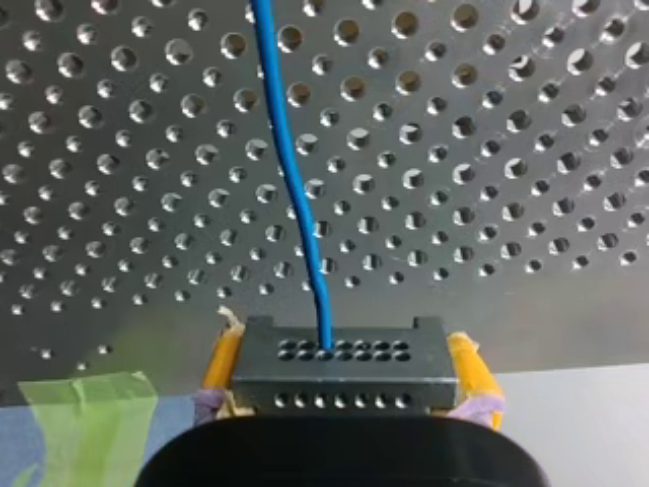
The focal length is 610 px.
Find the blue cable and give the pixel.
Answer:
(297, 171)

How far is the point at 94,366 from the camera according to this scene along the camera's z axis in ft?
1.036

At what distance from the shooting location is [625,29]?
0.209 meters

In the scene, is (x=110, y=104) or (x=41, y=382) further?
(x=41, y=382)

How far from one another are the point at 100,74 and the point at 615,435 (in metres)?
0.355

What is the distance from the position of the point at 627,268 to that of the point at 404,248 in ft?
0.324

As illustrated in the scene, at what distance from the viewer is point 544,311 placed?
28.2 centimetres

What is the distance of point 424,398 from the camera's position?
100 mm

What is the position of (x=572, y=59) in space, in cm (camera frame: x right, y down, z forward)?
(8.9, -6.6, 22.0)

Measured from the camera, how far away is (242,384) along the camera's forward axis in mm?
101

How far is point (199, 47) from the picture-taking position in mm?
219

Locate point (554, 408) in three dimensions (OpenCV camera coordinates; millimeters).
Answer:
(138, 99, 363)

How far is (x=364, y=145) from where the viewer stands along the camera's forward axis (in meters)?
0.240

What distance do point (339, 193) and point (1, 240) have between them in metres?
0.150

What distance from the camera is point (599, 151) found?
23.5cm

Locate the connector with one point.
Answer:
(345, 378)

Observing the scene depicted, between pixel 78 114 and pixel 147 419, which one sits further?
pixel 147 419

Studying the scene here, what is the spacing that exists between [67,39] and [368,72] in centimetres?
10.6

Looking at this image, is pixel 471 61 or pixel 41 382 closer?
pixel 471 61
